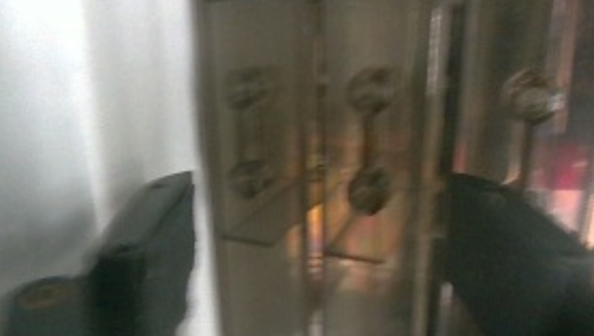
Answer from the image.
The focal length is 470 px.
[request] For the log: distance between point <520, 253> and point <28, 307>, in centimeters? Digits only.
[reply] 7.3
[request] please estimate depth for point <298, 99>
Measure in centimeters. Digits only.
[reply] 12.4
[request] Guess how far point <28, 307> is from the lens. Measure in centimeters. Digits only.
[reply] 6.1
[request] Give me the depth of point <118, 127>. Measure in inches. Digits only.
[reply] 4.2
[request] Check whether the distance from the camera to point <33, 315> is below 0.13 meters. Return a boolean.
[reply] true
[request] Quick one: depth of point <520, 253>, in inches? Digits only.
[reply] 2.9
